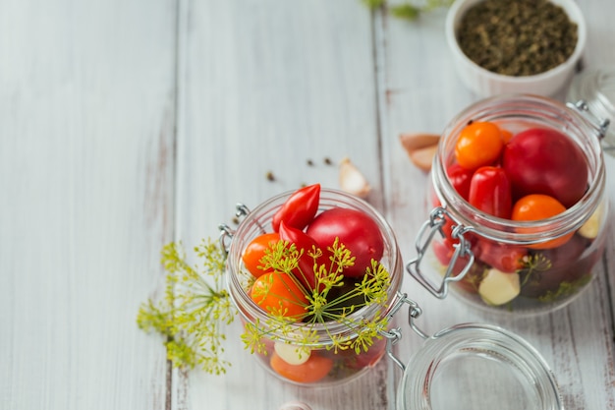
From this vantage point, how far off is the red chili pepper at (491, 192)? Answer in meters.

0.726

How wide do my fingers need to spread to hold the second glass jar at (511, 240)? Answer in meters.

0.107

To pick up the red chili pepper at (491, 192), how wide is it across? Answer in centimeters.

2.5

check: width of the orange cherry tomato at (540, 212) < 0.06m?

Yes.

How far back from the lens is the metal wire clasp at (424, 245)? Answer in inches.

30.2

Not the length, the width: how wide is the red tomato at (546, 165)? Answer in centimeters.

5.2

